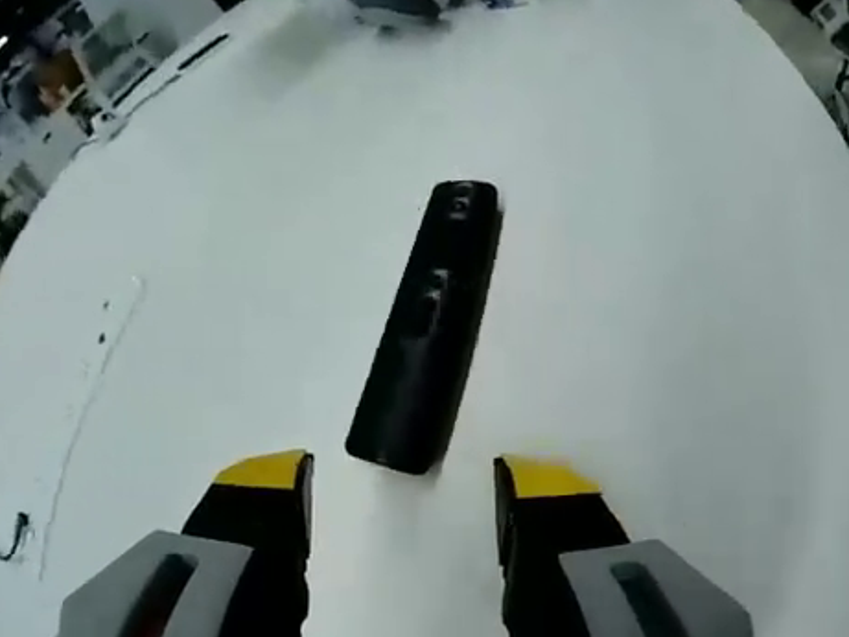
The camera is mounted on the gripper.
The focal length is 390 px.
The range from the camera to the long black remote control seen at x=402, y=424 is 15.1cm.
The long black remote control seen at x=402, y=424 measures 4.1cm across.
